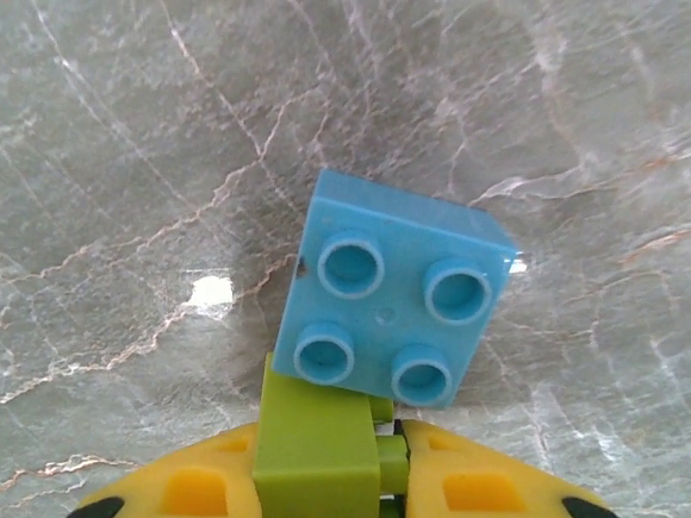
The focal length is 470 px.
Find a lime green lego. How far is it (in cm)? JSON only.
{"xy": [317, 461], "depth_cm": 7.0}
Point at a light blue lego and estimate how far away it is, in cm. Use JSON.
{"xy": [399, 279], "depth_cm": 7.0}
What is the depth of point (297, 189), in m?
0.085
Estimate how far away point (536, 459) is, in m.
0.110
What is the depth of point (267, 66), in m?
0.076
